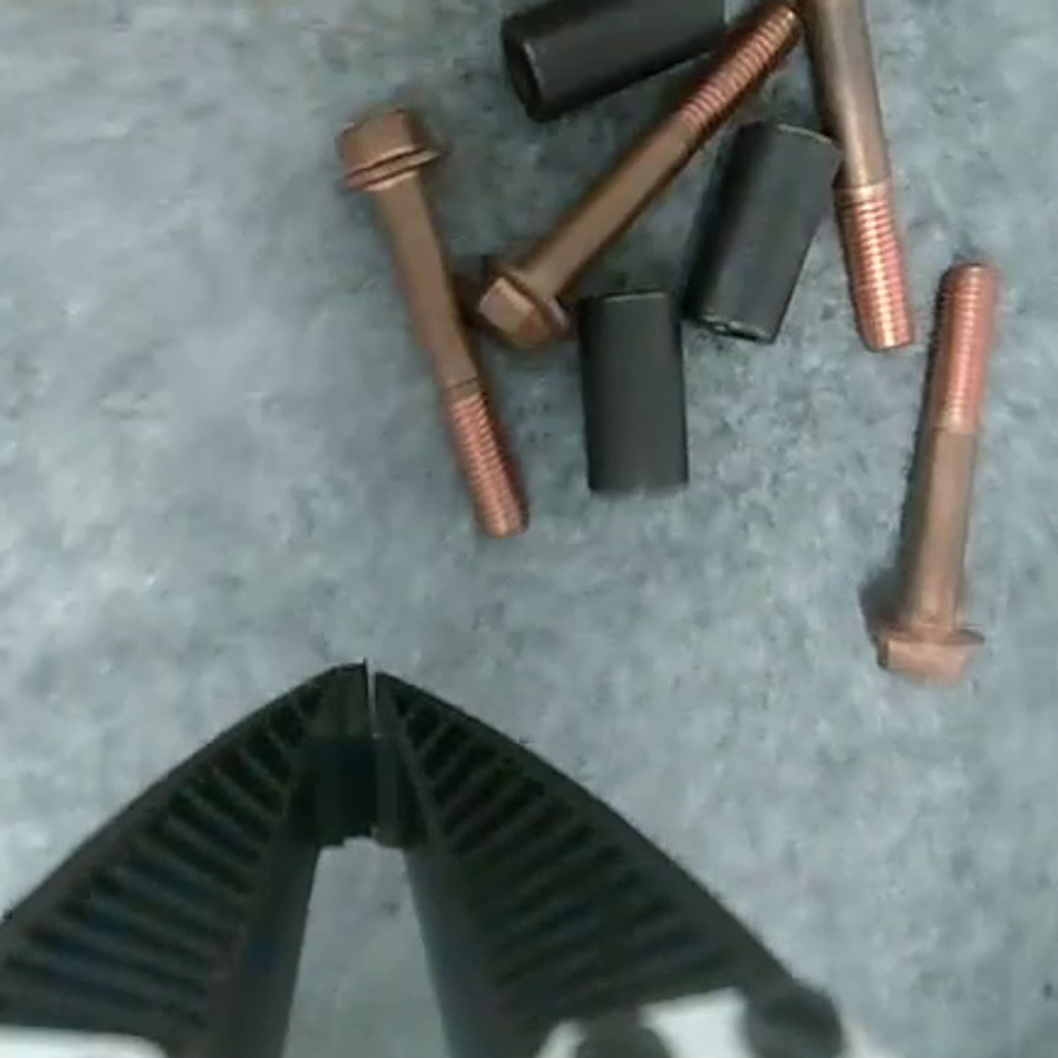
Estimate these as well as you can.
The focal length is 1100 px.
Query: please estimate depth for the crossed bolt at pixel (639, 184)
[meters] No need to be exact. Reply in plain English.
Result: The crossed bolt at pixel (639, 184) has a depth from the camera of 0.19 m.
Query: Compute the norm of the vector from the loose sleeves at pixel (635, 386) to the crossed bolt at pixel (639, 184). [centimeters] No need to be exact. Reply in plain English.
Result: The vector from the loose sleeves at pixel (635, 386) to the crossed bolt at pixel (639, 184) has a length of 3 cm.
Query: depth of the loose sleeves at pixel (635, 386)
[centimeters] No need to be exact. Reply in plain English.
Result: The loose sleeves at pixel (635, 386) lies at roughly 19 cm from the camera.
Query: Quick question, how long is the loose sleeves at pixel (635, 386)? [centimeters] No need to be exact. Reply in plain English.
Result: Physically, the loose sleeves at pixel (635, 386) is about 3 cm in length.
